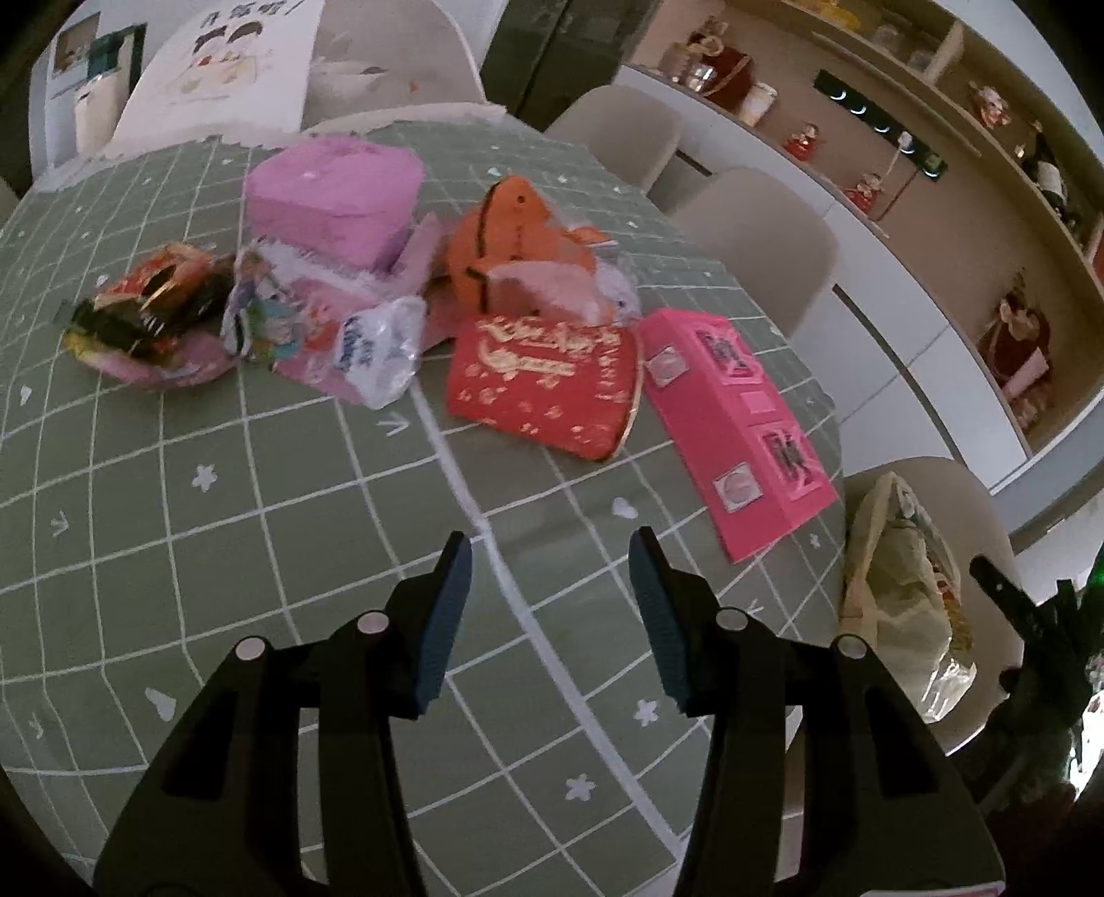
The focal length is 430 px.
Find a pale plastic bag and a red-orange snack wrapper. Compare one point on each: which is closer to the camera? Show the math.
Pale plastic bag: at (902, 571), depth ≈ 22.8 cm
Red-orange snack wrapper: at (561, 384), depth ≈ 18.4 cm
Compare the depths: 18.4 < 22.8
Closer to the camera: red-orange snack wrapper
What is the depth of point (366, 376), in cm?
19.0
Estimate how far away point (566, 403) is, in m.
0.19
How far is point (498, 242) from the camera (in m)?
0.23
